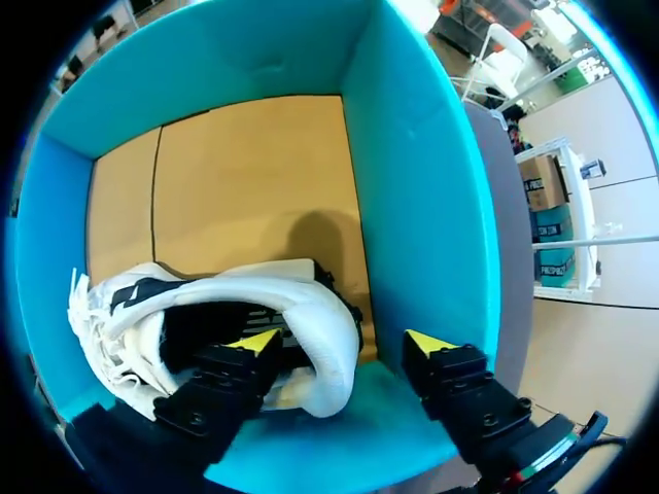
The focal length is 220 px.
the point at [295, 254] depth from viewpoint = 18.3 cm
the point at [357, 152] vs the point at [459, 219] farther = the point at [357, 152]
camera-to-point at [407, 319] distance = 13.6 cm
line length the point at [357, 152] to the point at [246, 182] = 10.3 cm
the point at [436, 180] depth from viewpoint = 9.0 cm
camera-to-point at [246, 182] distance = 17.4 cm
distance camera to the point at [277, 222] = 18.0 cm
